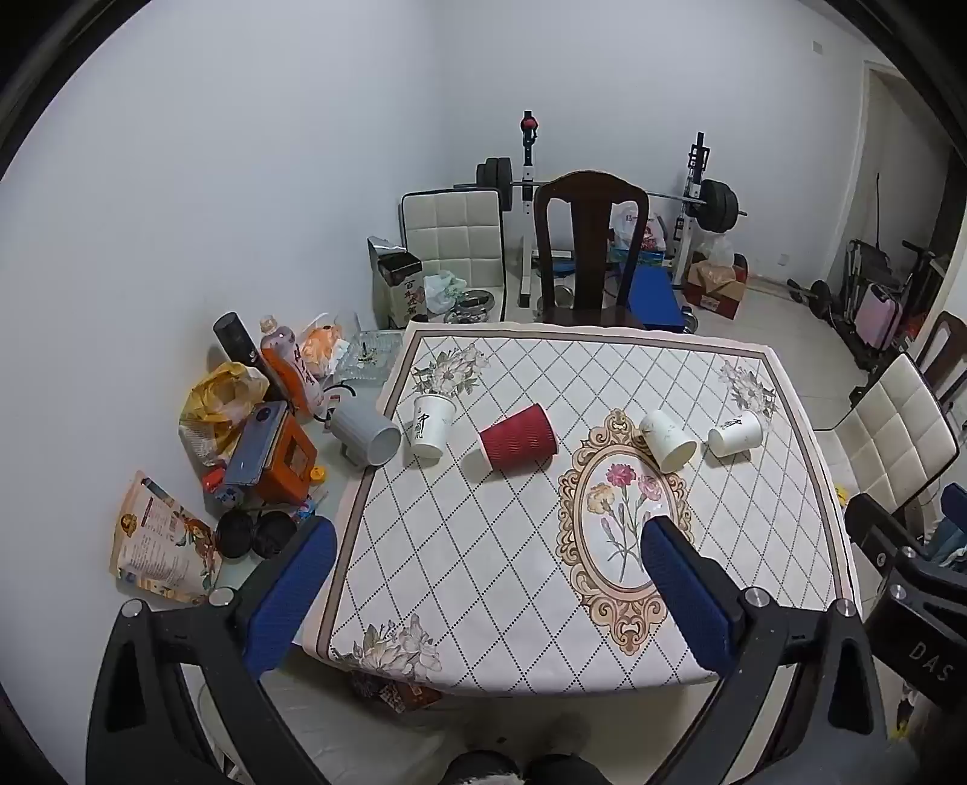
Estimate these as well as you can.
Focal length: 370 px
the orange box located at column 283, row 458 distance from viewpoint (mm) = 514
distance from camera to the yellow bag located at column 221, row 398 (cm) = 50.1
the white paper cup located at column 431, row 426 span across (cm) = 5.8
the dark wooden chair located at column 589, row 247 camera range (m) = 1.223
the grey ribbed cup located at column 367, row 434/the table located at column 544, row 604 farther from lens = grey ribbed cup
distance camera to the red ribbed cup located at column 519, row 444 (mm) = 538
